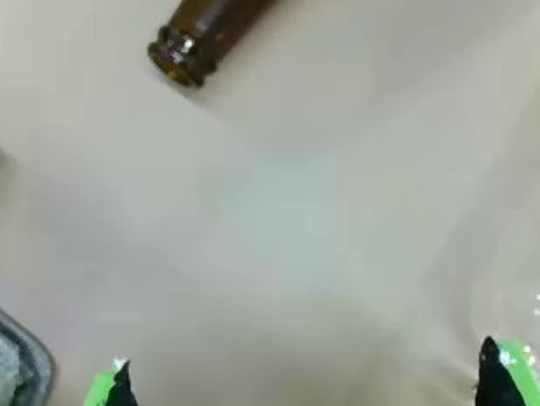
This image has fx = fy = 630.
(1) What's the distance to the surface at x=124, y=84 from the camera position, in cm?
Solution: 18.2
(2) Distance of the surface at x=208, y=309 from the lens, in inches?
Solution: 7.2
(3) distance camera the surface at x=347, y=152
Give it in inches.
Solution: 7.3
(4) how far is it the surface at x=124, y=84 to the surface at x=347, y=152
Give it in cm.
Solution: 6.9
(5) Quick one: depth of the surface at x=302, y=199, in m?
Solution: 0.185
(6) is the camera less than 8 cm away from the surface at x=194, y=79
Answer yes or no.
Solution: No
